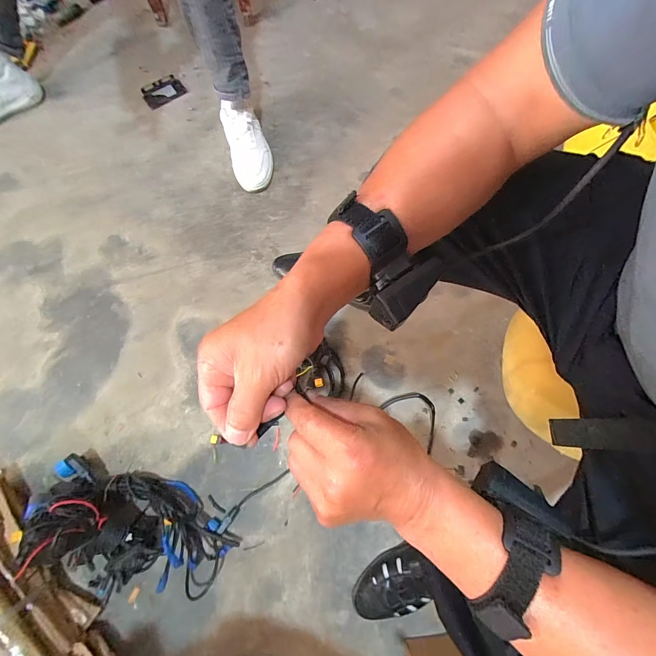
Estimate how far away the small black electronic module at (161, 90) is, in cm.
94.6
